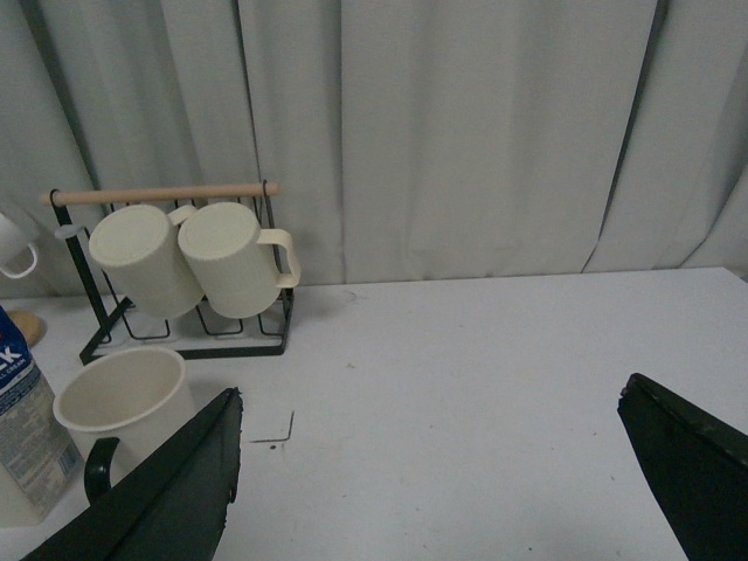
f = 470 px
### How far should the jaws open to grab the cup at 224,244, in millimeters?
about 94 mm

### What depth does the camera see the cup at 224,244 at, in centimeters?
about 42.5 cm

